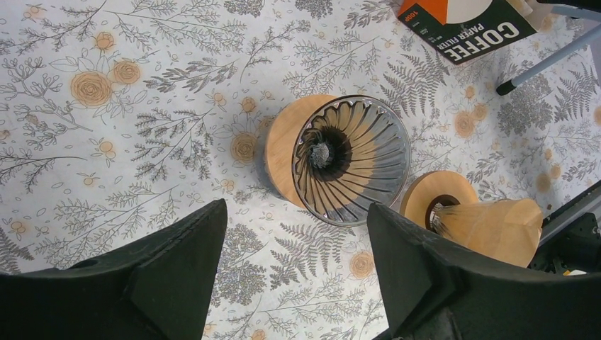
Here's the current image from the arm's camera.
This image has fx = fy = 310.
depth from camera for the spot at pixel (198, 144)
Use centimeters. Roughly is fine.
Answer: Approximately 37cm.
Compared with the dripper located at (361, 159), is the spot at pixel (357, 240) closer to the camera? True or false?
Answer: False.
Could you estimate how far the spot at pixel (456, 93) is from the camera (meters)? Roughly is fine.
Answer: Approximately 0.50m.
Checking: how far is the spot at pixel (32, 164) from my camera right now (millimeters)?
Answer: Approximately 319mm.
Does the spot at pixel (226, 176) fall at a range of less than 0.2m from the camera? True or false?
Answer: False.
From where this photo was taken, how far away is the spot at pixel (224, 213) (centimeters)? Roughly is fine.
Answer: Approximately 15cm.
